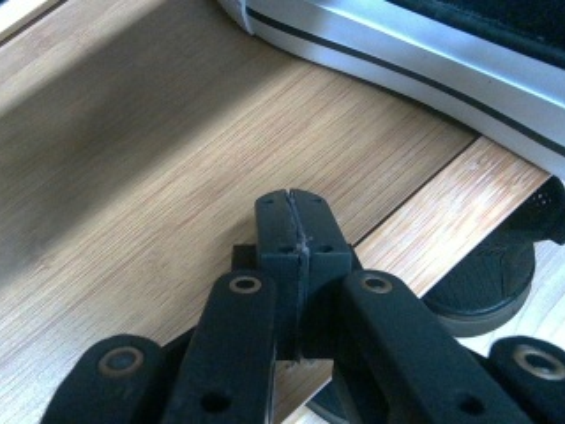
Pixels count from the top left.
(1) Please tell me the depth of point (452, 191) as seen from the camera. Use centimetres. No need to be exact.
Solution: 11
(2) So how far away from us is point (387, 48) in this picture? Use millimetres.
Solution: 117
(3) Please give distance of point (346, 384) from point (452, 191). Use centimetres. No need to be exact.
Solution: 6
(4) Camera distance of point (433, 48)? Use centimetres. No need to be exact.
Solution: 11
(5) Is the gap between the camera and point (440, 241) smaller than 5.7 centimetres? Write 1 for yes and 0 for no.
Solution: 0
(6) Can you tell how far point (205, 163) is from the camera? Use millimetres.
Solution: 130
